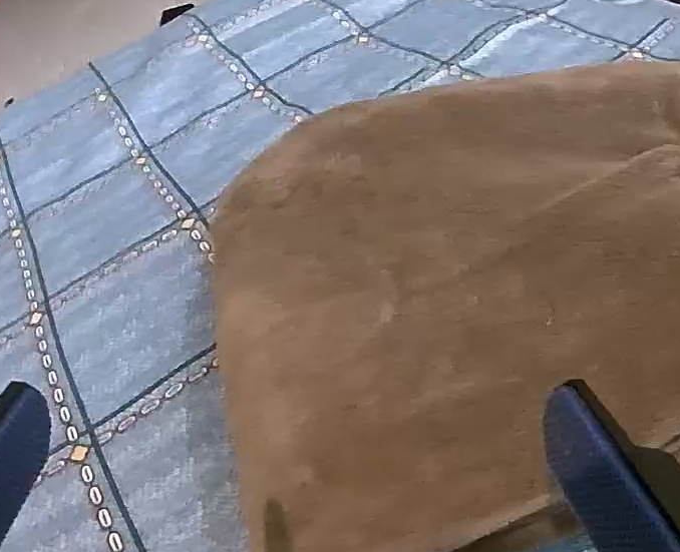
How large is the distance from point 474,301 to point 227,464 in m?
0.148

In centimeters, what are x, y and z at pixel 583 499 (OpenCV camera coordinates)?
(4.2, 3.9, 9.6)

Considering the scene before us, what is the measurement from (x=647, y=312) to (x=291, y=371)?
0.459 feet

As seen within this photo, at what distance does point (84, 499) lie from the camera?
291mm

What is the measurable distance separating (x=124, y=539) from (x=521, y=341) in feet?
0.678

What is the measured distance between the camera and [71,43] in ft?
4.580

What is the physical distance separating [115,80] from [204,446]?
17.98 inches

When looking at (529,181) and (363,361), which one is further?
(529,181)

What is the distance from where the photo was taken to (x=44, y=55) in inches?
53.99

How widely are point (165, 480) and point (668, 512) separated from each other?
268 mm

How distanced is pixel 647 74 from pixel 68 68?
1.304 meters

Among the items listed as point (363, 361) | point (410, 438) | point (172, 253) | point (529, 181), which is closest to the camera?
point (410, 438)

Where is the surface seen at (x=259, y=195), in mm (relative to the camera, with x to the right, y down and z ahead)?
(-41, -40, 307)

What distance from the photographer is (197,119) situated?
549 millimetres

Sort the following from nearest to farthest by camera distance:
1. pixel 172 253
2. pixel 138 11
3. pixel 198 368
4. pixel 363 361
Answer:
pixel 363 361 < pixel 198 368 < pixel 172 253 < pixel 138 11

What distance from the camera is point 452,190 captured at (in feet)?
0.896

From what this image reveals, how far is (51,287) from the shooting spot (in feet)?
1.379

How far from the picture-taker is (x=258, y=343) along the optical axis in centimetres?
25.2

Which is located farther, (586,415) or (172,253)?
(172,253)

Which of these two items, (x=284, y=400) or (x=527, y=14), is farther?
(x=527, y=14)

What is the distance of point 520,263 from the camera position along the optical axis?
0.247 meters

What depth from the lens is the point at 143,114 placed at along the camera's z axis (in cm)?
56.5

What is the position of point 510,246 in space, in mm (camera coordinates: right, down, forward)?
(71, -11, 252)
